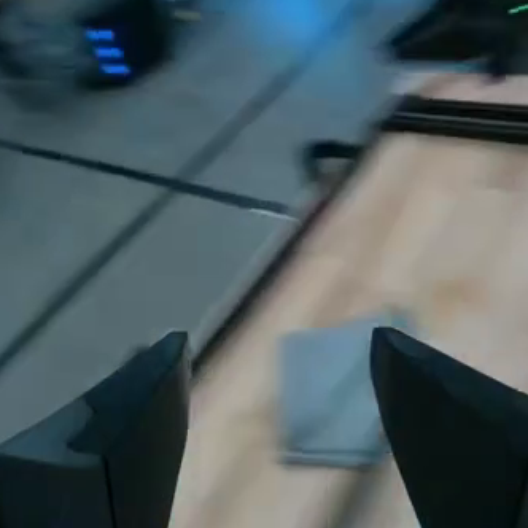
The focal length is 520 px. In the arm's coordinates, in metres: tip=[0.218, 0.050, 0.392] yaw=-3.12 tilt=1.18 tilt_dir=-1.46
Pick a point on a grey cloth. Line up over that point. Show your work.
Grey cloth: pixel (330, 422)
Where the gripper would land: below the image
Gap right in the image ~ -0.002 m
Gap up in the image ~ 0.207 m
Image right, in the arm's axes = (cos(yaw), sin(yaw)) = (cos(-3.12), sin(-3.12)) = (-1.000, -0.022)
Image up, in the arm's axes = (-sin(yaw), cos(yaw)) = (0.022, -1.000)
Move = gap right * image right + gap up * image up = -0.002 * (-1.000, -0.022) + 0.207 * (0.022, -1.000) = (0.007, -0.207) m
Goal = tip + move = (0.218, 0.050) + (0.007, -0.207) = (0.225, -0.157) m
Distance to move = sqrt(0.007**2 + (-0.207)**2) = 0.207 m
Already lined up (within 0.02 m)? 0.207 >= 0.02, so no
